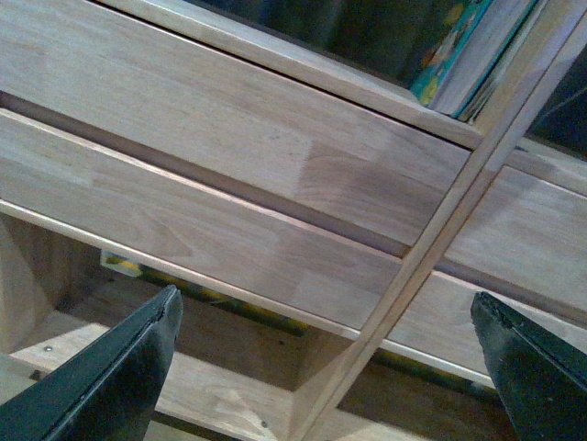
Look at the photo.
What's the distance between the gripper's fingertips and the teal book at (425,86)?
419 millimetres
